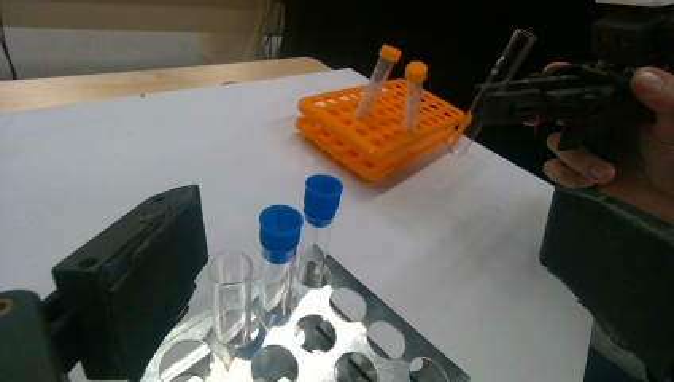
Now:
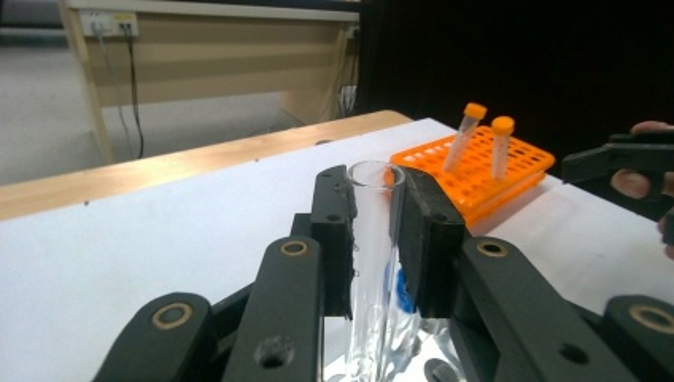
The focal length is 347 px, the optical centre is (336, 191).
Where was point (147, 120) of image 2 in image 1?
[24, 50]
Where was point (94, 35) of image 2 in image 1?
out of view
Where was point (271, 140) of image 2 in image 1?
[166, 76]
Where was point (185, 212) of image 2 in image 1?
[31, 150]
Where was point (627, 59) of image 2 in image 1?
[536, 31]
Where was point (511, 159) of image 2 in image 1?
[424, 112]
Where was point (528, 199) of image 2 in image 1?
[438, 155]
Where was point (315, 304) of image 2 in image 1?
on the gripper
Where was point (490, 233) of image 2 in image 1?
[398, 185]
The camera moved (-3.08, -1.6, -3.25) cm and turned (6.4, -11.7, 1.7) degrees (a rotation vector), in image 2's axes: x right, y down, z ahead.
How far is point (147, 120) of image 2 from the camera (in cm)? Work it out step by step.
Match in image 1: (24, 50)
Lens distortion: small
Without the rotation = (24, 50) rotated by (-6.4, 11.7, -1.7) degrees = (138, 116)
Parallax in x = 138 - 147 = -9 px, too small to triangulate
Depth ≈ 171.2 cm
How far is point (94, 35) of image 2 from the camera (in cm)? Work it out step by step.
Match in image 1: out of view, so can't triangulate
Depth ≈ 121.2 cm
